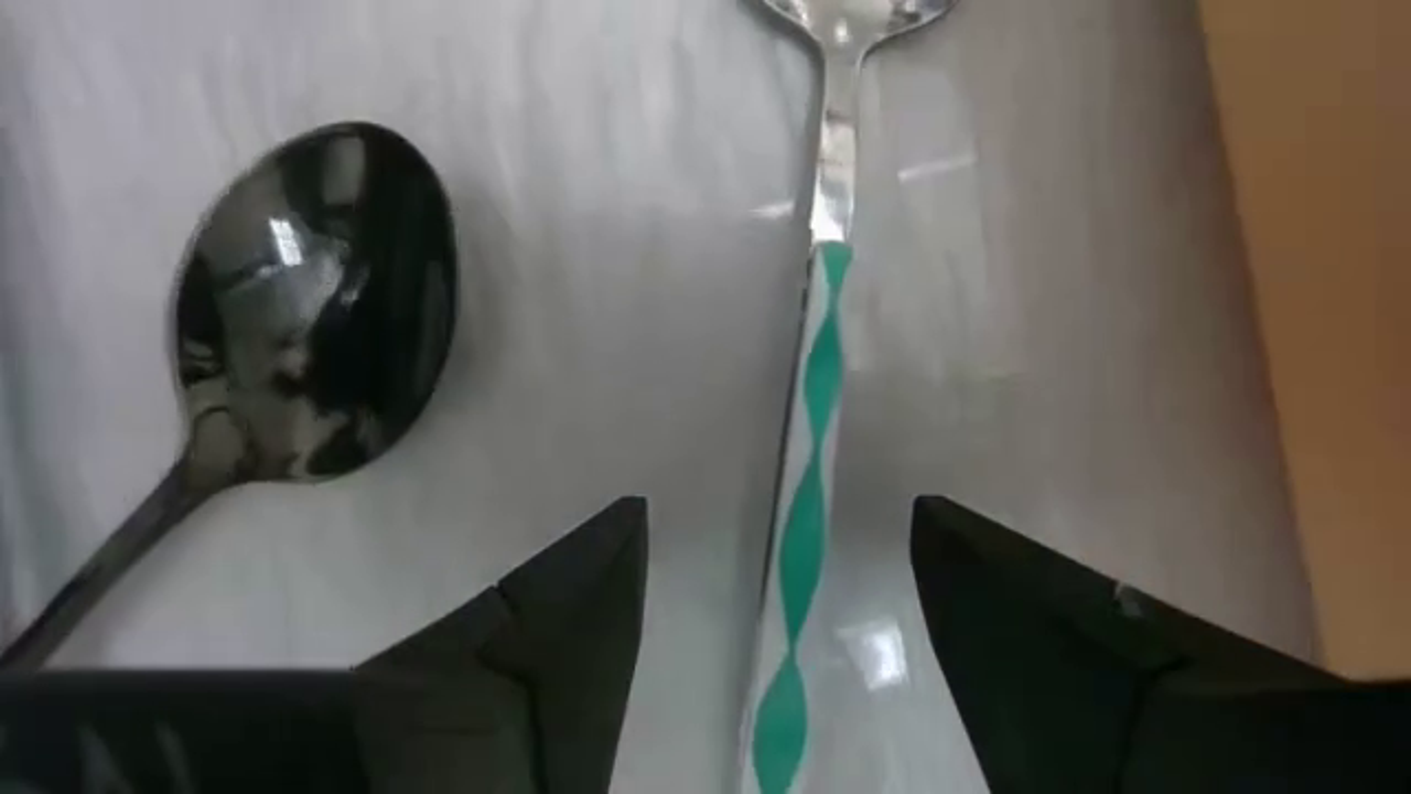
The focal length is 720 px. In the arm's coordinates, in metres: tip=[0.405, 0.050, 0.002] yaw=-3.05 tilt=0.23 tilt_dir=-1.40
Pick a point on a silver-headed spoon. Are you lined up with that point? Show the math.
Silver-headed spoon: pixel (814, 351)
Spot straight below the gripper: (775, 514)
Offset right in the picture ≈ 0.006 m
Offset up in the picture ≈ 0.025 m
Picture right, in the arm's axes = (cos(yaw), sin(yaw)) = (cos(-3.05), sin(-3.05)) = (-0.996, -0.091)
Picture up, in the arm's axes = (-sin(yaw), cos(yaw)) = (0.091, -0.996)
Move = offset right * picture right + offset up * picture up = 0.006 * (-0.996, -0.091) + 0.025 * (0.091, -0.996) = (-0.004, -0.025) m
Target = tip + move = (0.405, 0.050) + (-0.004, -0.025) = (0.401, 0.025) m
Distance to move = sqrt((-0.004)^2 + (-0.025)^2) = 0.025 m
Lined up (within 0.02 m)? 0.025 >= 0.02, so no
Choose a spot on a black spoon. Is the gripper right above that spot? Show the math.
Black spoon: pixel (289, 279)
Spot straight below the gripper: (775, 514)
Offset right in the picture ≈ -0.064 m
Offset up in the picture ≈ 0.036 m
Picture right, in the arm's axes = (cos(yaw), sin(yaw)) = (cos(-3.05), sin(-3.05)) = (-0.996, -0.091)
Picture up, in the arm's axes = (-sin(yaw), cos(yaw)) = (0.091, -0.996)
Move = offset right * picture right + offset up * picture up = -0.064 * (-0.996, -0.091) + 0.036 * (0.091, -0.996) = (0.067, -0.030) m
Target = tip + move = (0.405, 0.050) + (0.067, -0.030) = (0.472, 0.020) m
Distance to move = sqrt(0.067^2 + (-0.030)^2) = 0.073 m
Lined up (within 0.02 m)? 0.073 >= 0.02, so no
